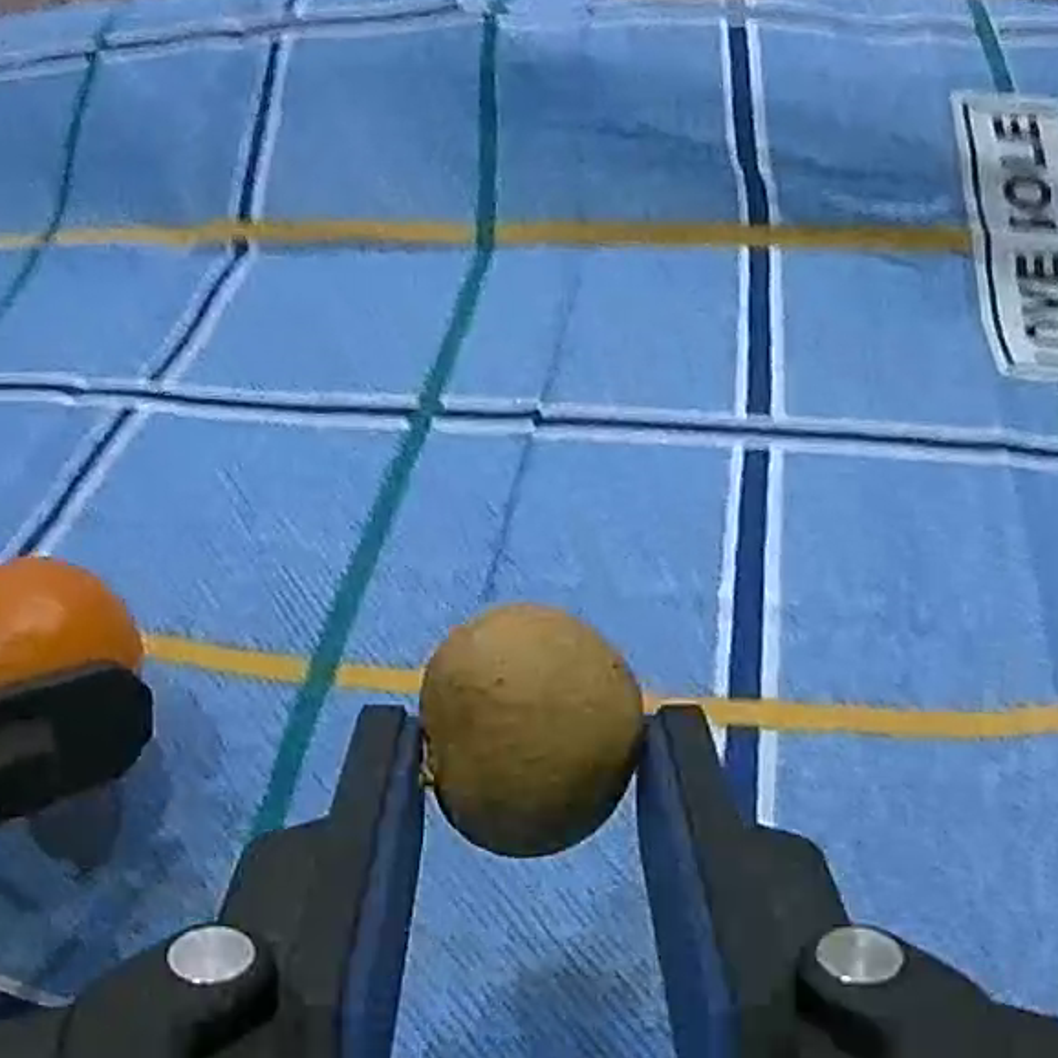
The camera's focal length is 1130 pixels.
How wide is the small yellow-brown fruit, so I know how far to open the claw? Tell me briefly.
Roughly 0.023m.

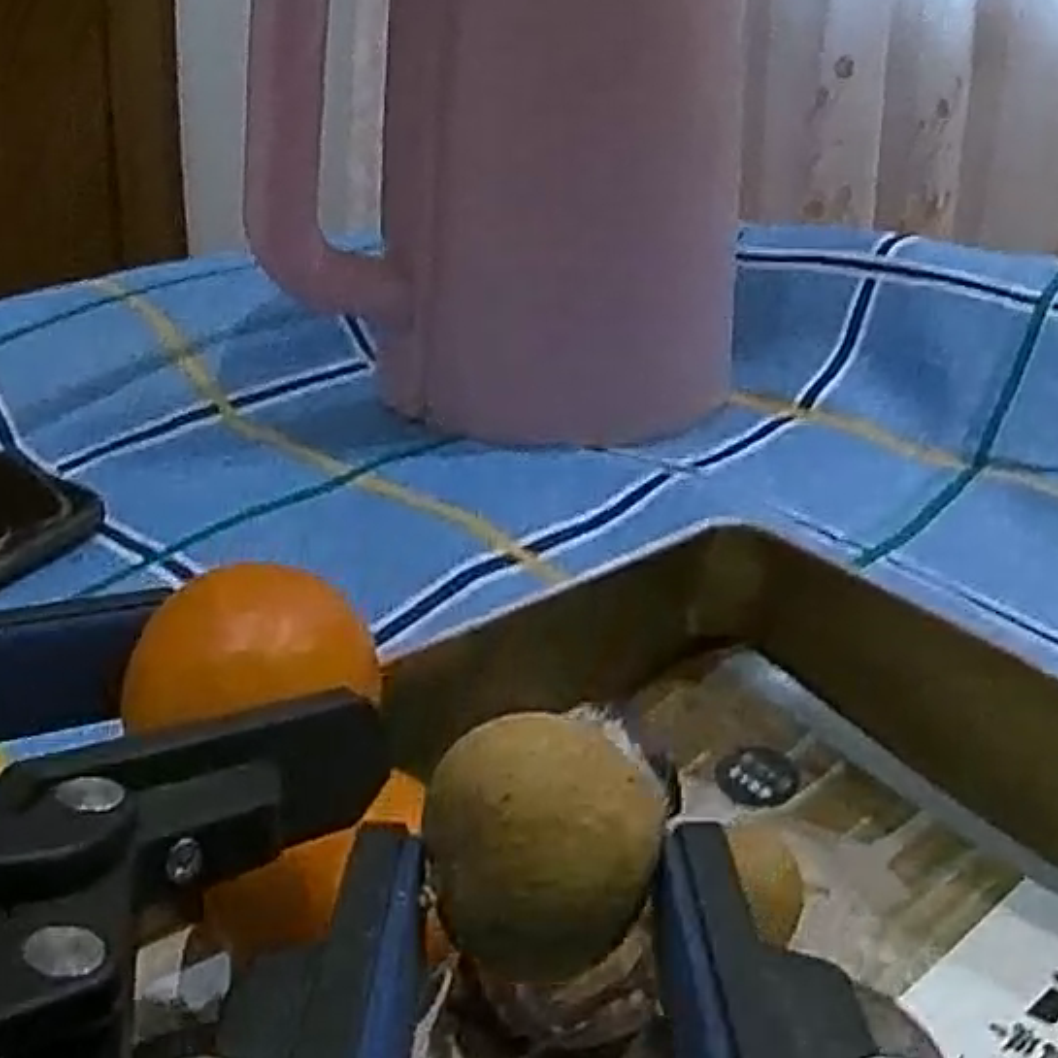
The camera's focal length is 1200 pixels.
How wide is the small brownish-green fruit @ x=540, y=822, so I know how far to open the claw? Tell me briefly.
Roughly 0.023m.

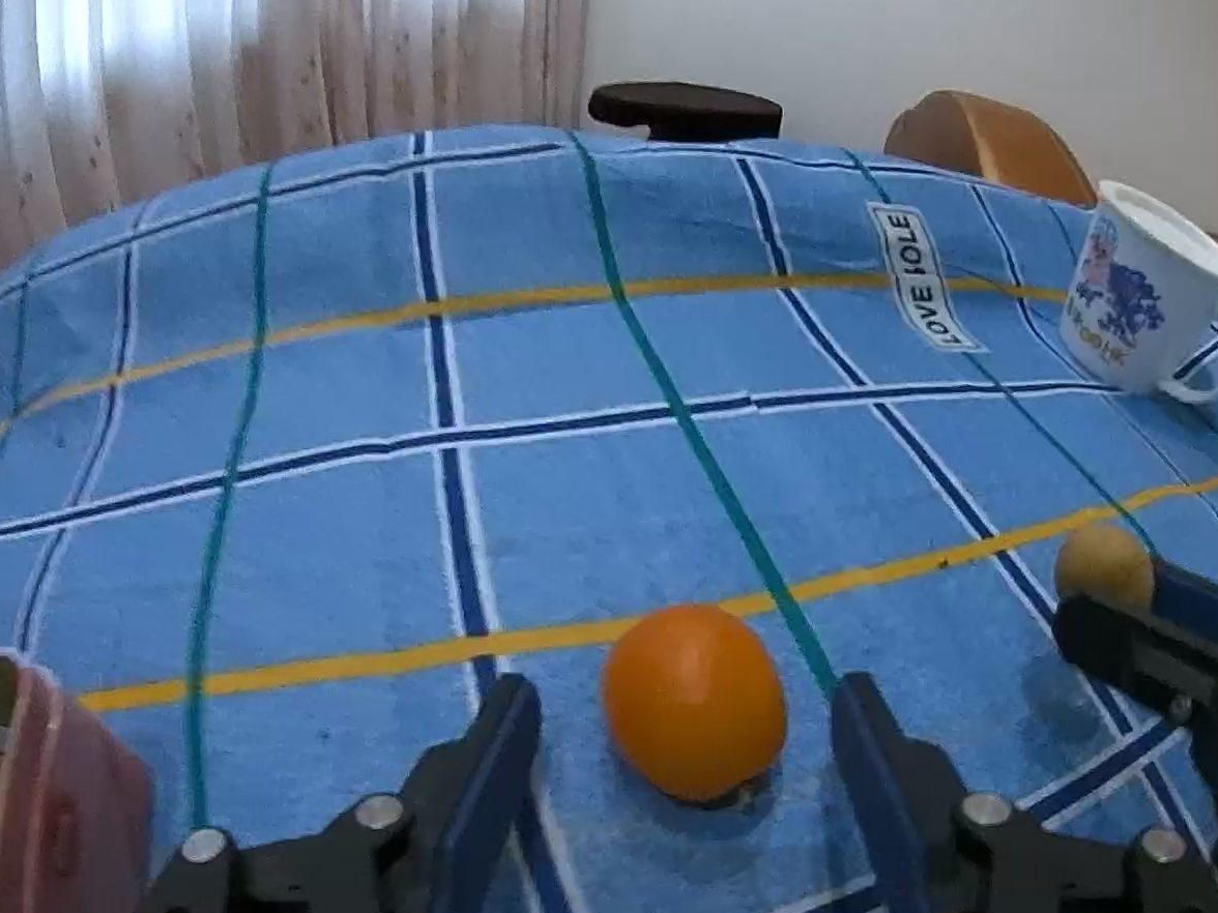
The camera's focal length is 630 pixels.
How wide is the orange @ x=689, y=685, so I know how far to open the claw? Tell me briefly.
Roughly 0.035m.

